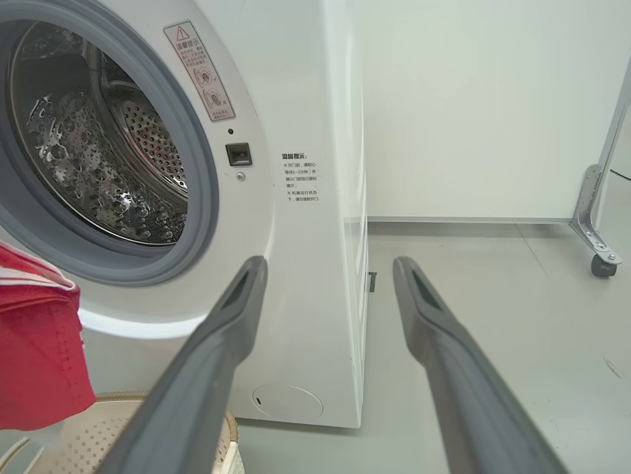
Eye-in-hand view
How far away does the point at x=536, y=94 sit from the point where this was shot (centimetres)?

That's 69.1 cm.

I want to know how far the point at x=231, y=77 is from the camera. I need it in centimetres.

Maybe 25.3 cm.

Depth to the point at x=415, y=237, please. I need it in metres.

Its depth is about 0.979 m.

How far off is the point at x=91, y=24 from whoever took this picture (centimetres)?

Close to 24.3 cm.

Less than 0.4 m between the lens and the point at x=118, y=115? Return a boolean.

false

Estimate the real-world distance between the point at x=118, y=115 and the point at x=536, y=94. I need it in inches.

34.9 in

